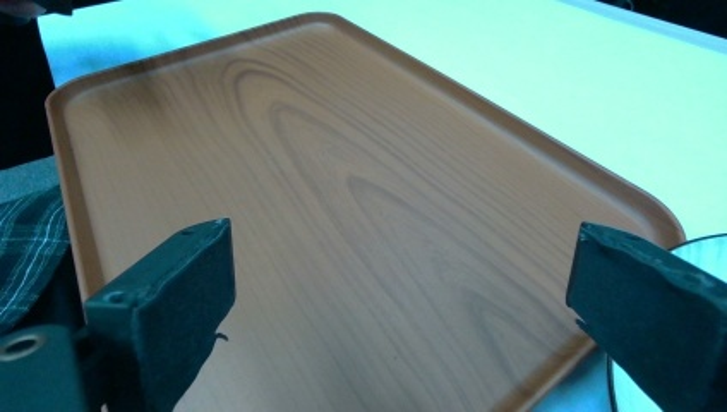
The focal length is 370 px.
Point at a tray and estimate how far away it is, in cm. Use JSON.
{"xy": [343, 196], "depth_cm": 22.5}
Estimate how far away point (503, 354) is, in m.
0.16
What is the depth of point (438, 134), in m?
0.26
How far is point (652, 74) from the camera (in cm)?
30.9
